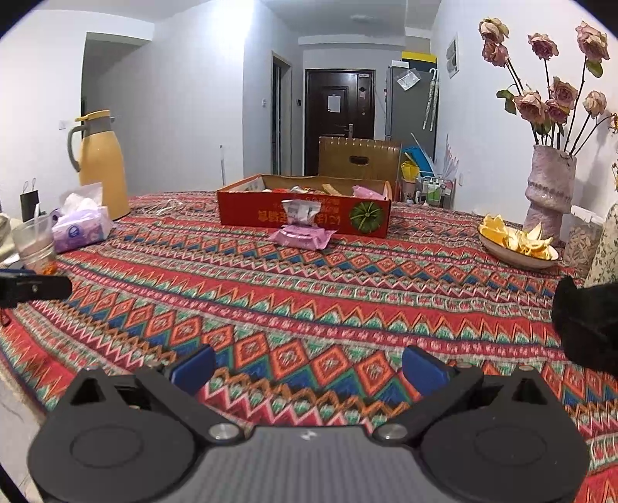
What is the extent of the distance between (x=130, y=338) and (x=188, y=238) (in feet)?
0.91

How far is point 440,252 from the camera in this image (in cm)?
43.9

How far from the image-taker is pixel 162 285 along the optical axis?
13.33 inches

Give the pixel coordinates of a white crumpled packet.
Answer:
(299, 210)

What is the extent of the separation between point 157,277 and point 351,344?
10.83 inches

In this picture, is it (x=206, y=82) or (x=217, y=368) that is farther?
(x=206, y=82)

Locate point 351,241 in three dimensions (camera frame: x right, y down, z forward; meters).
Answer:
(0.068, -0.063, 0.476)

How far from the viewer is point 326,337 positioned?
260 mm

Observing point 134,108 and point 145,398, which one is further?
point 134,108

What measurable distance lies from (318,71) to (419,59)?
7.328 ft

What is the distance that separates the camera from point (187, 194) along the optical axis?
84.6 centimetres

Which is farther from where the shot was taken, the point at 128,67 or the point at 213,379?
the point at 128,67

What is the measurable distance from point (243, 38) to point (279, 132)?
1.63 metres

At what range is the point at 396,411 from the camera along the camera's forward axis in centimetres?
18.5

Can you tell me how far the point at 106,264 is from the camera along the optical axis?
0.40 metres

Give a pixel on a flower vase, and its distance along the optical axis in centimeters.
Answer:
(549, 193), 47.2 centimeters

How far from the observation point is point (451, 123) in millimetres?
1946

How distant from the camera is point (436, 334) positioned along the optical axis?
261 millimetres

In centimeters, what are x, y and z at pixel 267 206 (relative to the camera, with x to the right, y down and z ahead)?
(-7.8, -13.3, 51.1)

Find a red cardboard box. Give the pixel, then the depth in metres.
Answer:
[247, 209], 0.524 metres

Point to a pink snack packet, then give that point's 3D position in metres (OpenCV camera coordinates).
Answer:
[305, 235], at (-0.007, -0.067, 0.439)
